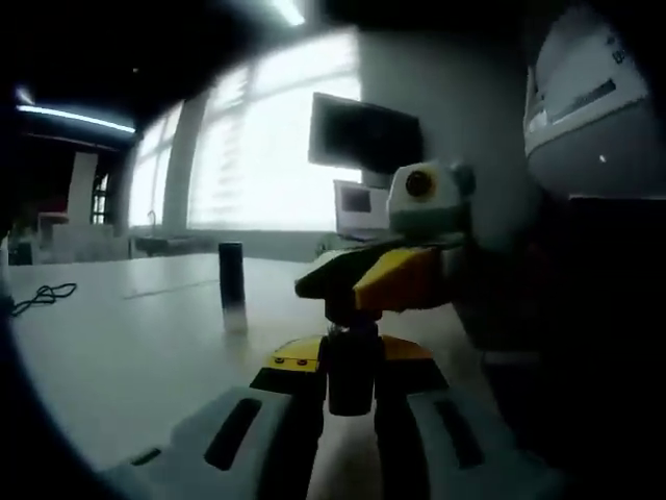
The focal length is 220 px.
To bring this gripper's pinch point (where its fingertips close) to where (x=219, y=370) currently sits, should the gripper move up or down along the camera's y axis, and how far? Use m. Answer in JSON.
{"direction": "down", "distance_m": 0.085}

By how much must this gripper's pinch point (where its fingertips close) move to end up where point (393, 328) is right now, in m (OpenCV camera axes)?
(0.086, 0.083, 0.189)

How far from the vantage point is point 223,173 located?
5.569ft

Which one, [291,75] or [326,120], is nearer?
[326,120]

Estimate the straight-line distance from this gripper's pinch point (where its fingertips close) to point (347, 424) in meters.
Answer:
0.09

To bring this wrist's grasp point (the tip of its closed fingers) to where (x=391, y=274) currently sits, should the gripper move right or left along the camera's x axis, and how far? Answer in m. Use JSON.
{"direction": "right", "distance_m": 0.025}

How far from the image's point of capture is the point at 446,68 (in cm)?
101.0

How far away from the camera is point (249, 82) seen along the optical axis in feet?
5.35

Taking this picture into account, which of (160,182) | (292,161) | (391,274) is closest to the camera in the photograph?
(391,274)

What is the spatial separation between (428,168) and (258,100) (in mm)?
2014

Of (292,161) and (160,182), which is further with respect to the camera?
(160,182)

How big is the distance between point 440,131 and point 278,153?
3.710 feet

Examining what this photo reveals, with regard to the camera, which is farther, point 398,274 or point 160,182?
point 160,182

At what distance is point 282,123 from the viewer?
149.9 centimetres

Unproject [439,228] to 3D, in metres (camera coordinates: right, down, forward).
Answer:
(0.086, -0.011, 0.177)

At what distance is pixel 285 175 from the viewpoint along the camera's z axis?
1488mm

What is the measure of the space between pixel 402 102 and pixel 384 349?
4.738 feet

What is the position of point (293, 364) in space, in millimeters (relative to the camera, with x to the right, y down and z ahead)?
(-19, 51, 80)

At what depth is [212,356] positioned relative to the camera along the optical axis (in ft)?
0.66

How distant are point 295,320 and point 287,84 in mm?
1888

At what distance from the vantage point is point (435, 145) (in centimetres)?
109.0

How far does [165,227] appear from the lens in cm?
203.7

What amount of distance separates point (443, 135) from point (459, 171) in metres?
1.17

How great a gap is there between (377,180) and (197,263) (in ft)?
3.41

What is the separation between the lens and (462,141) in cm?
103.4

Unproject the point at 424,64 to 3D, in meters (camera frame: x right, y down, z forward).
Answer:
(0.581, -1.220, 1.063)

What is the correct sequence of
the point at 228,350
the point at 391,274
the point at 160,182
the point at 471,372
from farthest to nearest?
the point at 160,182 > the point at 228,350 > the point at 471,372 > the point at 391,274
